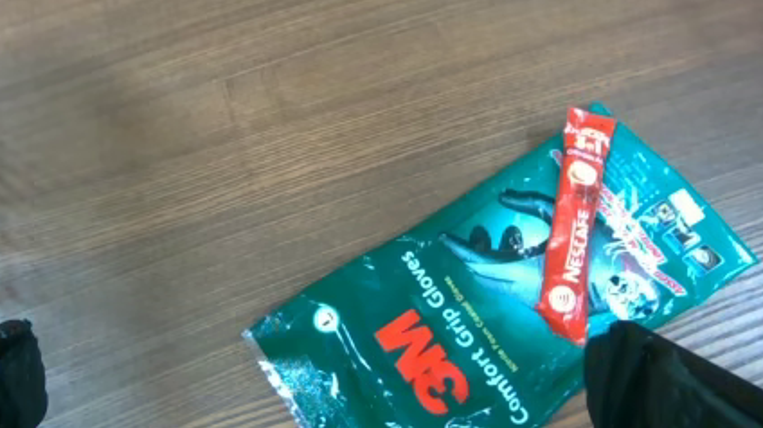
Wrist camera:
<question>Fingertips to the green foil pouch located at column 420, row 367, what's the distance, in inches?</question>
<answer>~10.1 in.</answer>
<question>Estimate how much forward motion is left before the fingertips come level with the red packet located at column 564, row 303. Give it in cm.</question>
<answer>~19.7 cm.</answer>
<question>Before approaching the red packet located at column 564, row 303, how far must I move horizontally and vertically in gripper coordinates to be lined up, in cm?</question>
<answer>Right by 14.2 cm; down by 16.2 cm.</answer>
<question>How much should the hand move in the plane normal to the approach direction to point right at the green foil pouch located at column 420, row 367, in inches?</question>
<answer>Right by 2.2 in; down by 7.3 in.</answer>
